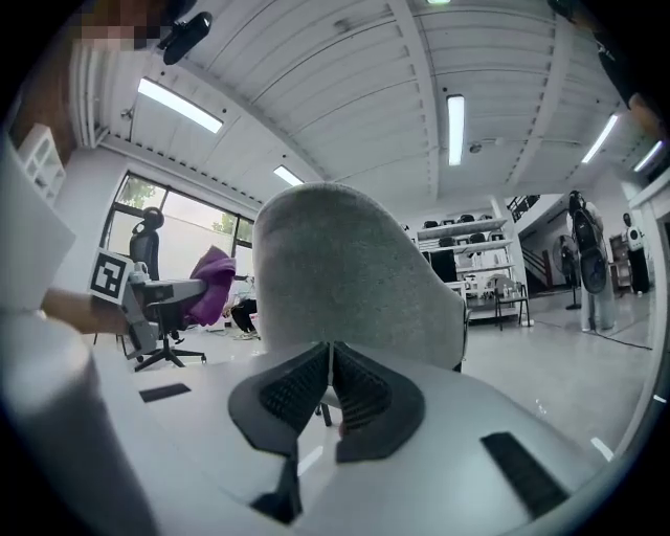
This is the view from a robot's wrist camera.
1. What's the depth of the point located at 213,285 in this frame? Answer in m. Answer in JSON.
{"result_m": 0.23}
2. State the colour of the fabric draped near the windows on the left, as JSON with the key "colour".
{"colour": "purple"}
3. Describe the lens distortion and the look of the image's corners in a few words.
strong fisheye distortion, dark corners
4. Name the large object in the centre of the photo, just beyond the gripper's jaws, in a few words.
an upholstered chair
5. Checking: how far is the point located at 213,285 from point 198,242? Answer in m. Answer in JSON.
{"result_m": 3.79}
